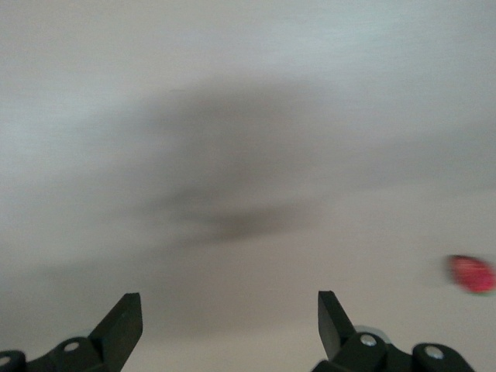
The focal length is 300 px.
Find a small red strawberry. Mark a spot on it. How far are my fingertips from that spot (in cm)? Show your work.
Where the fingertips would meet: pixel (230, 296), depth ≈ 16.4 cm
Small red strawberry: pixel (473, 273), depth ≈ 26.6 cm
Ahead = object depth - fingertip depth = 26.6 - 16.4 = 10.2 cm
Right of the fingertips ≈ 21.1 cm
Down from the fingertips ≈ 1.7 cm
Distance = √(ahead² + right² + down²) = √(10.2² + 21.1² + 1.7²) = 23.5 cm
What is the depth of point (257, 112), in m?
0.26
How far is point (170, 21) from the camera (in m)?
0.24
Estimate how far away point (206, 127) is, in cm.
26.5
